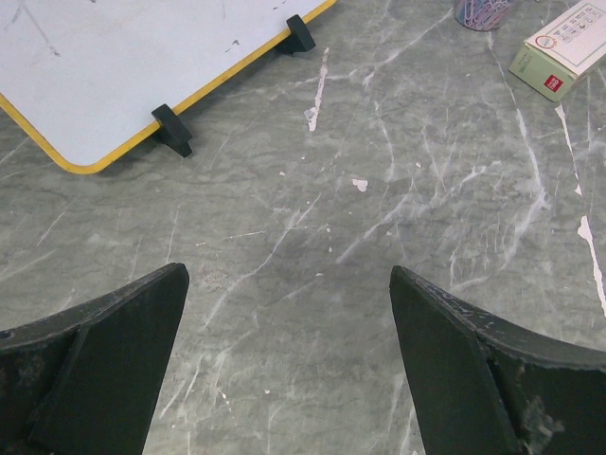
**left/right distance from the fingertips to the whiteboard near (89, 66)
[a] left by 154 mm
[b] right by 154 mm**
a

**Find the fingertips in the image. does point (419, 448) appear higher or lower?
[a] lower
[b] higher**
a

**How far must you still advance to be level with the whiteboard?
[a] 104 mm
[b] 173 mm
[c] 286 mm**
b

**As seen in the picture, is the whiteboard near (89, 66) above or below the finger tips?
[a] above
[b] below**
a

